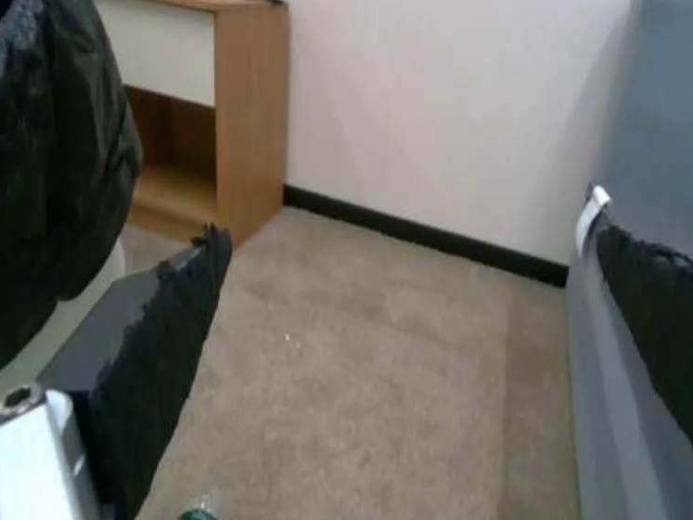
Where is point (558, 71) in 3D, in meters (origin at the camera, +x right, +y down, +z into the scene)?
(0.502, -0.335, 1.032)

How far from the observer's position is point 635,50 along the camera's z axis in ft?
2.805

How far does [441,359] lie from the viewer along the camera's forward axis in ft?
2.971

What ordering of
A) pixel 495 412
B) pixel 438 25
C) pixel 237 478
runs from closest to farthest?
1. pixel 237 478
2. pixel 495 412
3. pixel 438 25

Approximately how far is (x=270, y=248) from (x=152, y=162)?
1.503 ft

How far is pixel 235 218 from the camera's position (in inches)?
44.96

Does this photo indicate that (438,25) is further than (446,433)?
Yes

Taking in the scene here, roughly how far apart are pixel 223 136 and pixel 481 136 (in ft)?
2.066

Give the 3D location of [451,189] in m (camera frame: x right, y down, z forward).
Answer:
(0.283, -0.142, 1.200)

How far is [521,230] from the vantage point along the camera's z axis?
1.161m

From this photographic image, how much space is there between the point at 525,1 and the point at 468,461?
78.8 centimetres

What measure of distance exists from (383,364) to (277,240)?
46.5 centimetres

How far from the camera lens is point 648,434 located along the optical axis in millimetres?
423

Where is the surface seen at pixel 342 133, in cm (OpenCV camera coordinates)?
(-0.8, -26.7, 127.2)

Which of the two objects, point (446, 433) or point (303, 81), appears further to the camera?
point (303, 81)

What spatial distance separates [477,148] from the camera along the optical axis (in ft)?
3.763

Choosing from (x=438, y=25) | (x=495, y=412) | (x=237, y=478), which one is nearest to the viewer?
(x=237, y=478)

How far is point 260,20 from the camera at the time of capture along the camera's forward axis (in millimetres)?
1102

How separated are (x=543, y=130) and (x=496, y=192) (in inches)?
6.37

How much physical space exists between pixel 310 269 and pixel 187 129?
594 millimetres

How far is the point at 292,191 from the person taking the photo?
1.368m

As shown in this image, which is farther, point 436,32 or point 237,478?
point 436,32

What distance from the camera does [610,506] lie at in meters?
0.481
